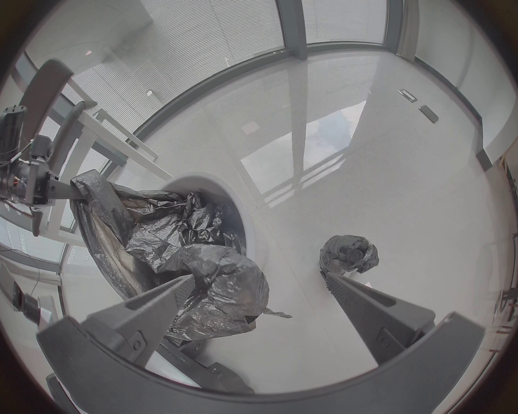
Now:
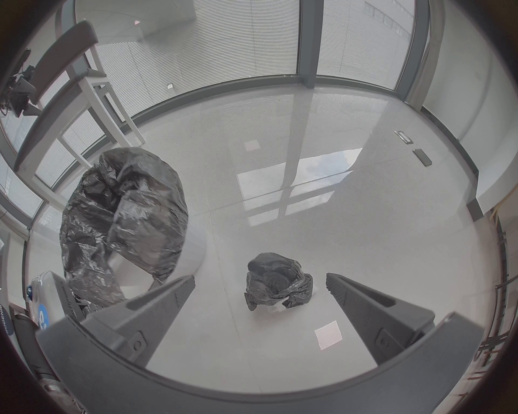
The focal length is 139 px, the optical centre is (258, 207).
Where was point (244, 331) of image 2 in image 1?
[317, 303]
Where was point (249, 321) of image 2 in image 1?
[319, 293]
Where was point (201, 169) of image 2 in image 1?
[233, 170]
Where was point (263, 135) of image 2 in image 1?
[281, 121]
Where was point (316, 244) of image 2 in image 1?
[359, 216]
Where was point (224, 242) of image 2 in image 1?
[281, 232]
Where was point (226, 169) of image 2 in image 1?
[258, 163]
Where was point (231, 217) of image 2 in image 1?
[280, 209]
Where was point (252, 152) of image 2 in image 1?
[278, 141]
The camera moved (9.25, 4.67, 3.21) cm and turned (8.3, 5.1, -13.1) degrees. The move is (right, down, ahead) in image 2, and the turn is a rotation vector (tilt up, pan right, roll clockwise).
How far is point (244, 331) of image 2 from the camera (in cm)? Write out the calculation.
In image 1: (317, 303)
Lens distortion: too large to triangulate
Depth ≈ 24.0 cm
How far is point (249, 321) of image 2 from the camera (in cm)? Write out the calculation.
In image 1: (319, 293)
Lens distortion: too large to triangulate
Depth ≈ 25.2 cm
